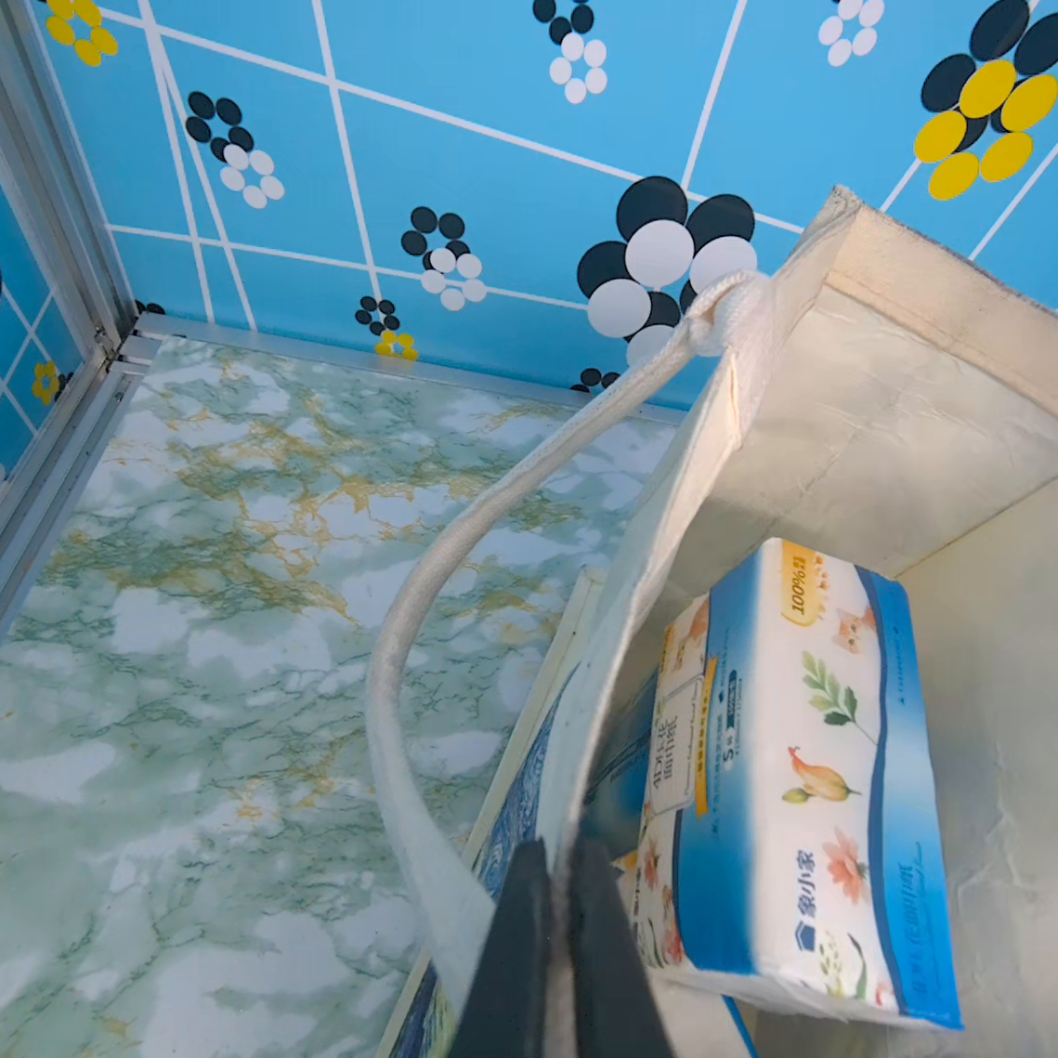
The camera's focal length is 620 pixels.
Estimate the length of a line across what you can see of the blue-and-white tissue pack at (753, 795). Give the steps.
Physical size ≈ 9.7 cm
Opposite edges: (643, 808), (931, 775)
Size in pixels = √((931 − 643)² + (808 − 775)²) = 290 px
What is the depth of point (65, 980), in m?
0.291
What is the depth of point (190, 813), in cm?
33.7
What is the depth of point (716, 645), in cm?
23.8
